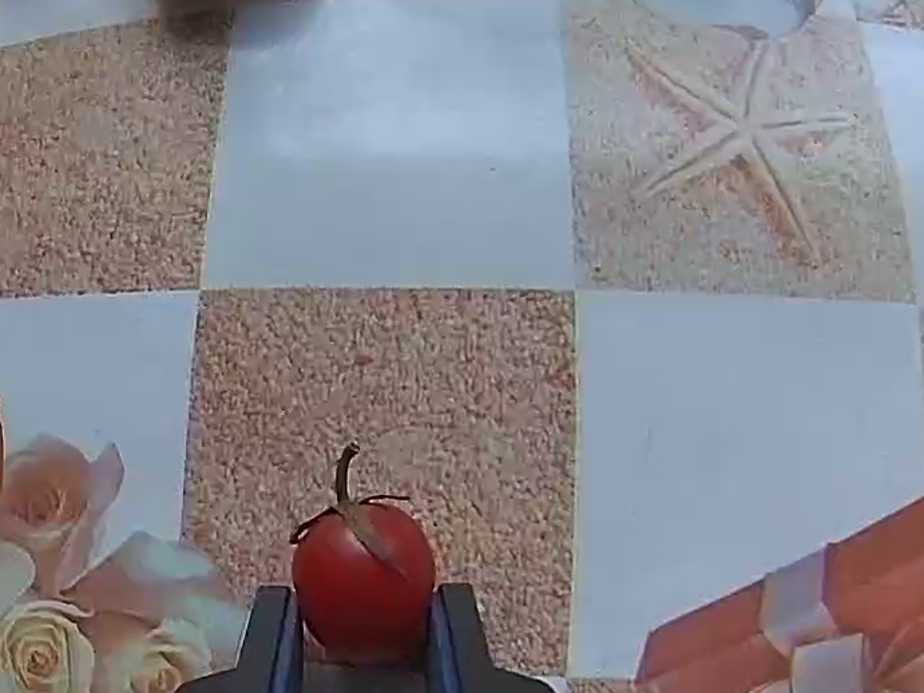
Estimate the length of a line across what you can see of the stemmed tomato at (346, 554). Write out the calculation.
Real size ≈ 2.1 cm
Opposite edges: (292, 554), (435, 554)
Size in the image = 435 - 292 = 143 px
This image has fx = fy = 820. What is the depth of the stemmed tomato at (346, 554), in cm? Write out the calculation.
Depth = focal length · real size / size in the image = 820 · 2.1 / 143 = 12.0 cm
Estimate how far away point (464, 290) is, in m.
0.14
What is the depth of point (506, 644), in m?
0.13
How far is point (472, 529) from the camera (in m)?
0.13
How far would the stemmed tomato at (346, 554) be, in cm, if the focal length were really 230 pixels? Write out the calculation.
Depth = focal length · real size / size in the image = 230 · 2.1 / 143 = 3.4 cm
